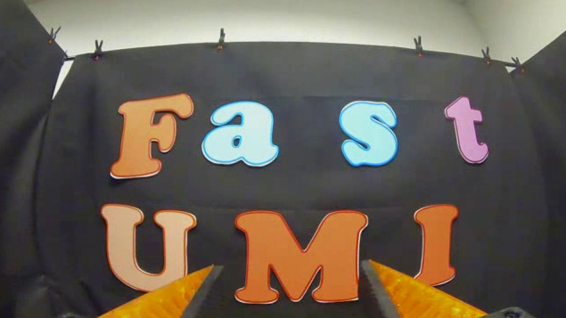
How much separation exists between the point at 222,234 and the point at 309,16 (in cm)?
159.4

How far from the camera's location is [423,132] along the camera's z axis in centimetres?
83.4

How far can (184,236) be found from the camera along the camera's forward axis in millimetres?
723

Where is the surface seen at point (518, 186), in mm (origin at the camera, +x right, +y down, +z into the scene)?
(827, 133, 752)

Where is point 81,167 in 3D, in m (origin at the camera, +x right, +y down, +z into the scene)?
(-0.655, 0.048, 0.763)

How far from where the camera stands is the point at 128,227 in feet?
2.384

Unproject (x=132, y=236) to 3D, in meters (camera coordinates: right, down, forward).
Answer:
(-0.434, 0.263, 0.720)

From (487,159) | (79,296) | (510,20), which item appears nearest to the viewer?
(79,296)

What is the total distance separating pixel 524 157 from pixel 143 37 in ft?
6.869

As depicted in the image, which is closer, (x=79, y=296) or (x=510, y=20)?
(x=79, y=296)

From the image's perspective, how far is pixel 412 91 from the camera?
884 mm

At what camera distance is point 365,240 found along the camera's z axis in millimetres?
729

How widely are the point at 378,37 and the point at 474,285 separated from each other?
1.656m

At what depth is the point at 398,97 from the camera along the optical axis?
87.4 centimetres

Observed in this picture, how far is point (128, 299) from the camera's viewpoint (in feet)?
2.183

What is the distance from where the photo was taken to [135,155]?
79.0 centimetres

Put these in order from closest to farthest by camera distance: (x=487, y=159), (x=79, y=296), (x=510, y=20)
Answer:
1. (x=79, y=296)
2. (x=487, y=159)
3. (x=510, y=20)

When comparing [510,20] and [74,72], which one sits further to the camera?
[510,20]

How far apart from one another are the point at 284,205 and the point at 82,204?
0.640 meters

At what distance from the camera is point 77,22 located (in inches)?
59.23

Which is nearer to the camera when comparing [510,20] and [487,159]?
[487,159]

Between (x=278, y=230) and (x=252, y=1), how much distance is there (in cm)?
168.2

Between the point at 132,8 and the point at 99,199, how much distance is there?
1.656m
